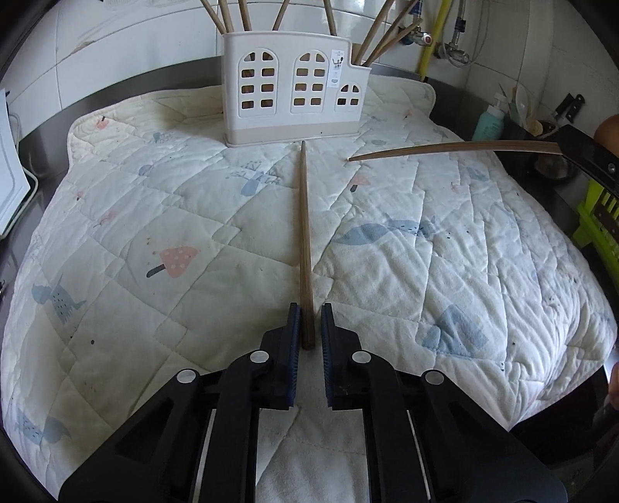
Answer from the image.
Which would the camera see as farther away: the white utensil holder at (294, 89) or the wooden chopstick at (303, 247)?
white utensil holder
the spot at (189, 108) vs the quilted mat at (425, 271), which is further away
spot at (189, 108)
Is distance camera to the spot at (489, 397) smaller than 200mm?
Yes.
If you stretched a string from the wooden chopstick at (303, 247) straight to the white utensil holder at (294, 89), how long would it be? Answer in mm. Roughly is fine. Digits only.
199
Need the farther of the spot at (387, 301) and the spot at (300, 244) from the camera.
spot at (300, 244)
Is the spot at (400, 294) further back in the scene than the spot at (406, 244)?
No.
